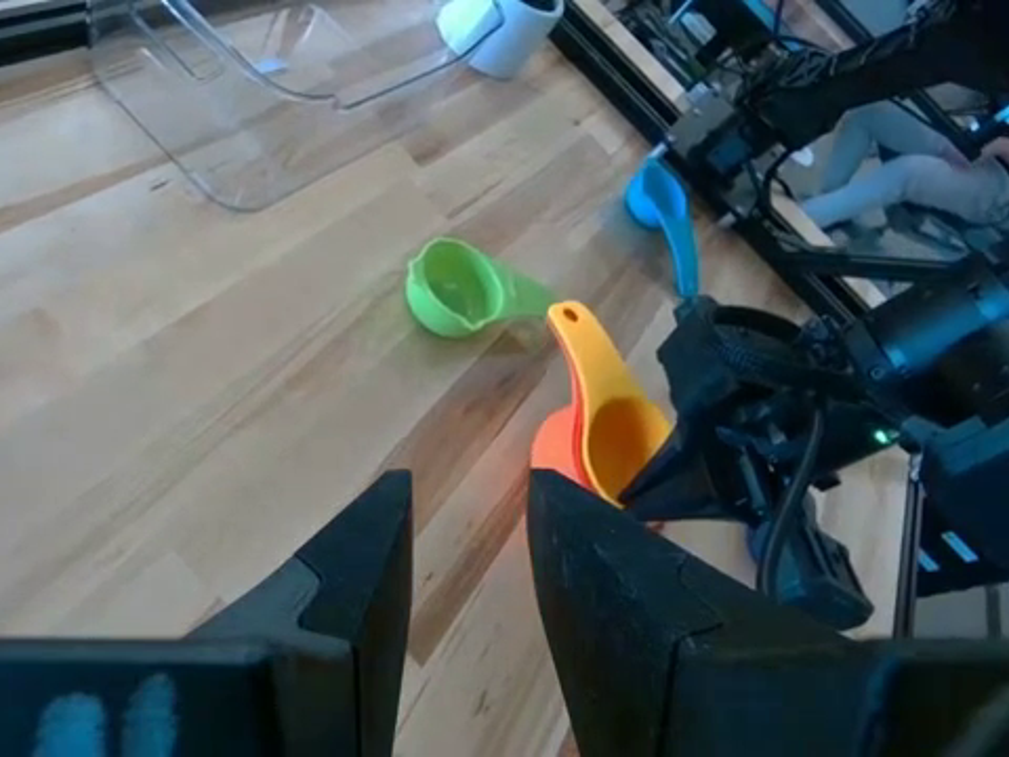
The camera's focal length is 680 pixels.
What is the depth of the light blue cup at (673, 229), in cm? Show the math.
Physical size ≈ 10.9 cm
Opposite edges: (639, 171), (697, 269)
Size in the image = √((697 - 639)² + (269 - 171)²) = 114 px
Depth = focal length · physical size / size in the image = 680 · 10.9 / 114 = 65.0 cm
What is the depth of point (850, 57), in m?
0.57
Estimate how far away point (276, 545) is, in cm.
34.1
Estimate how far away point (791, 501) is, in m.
0.29
